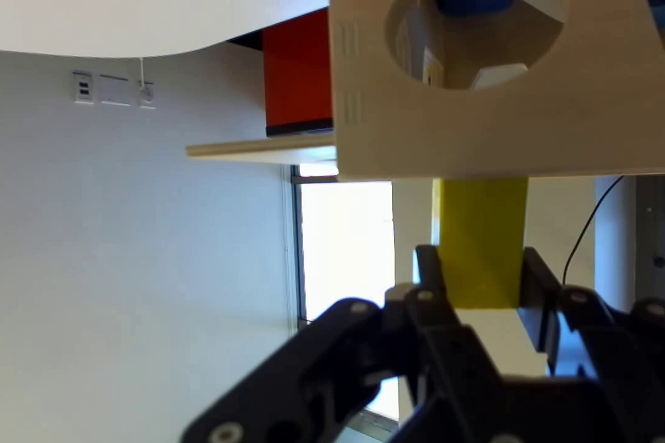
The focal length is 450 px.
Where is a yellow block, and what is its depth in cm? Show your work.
Pixel: (478, 205)
Edges: (434, 240), (523, 244)
Size in the image = √((523 - 434)² + (244 - 240)²) = 89 px
Physical size ≈ 3.0 cm
Depth = focal length × physical size / size in the image = 450 × 3.0 / 89 = 15.2 cm
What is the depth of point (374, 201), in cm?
251.3
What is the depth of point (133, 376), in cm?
206.1
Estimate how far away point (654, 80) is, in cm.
10.8
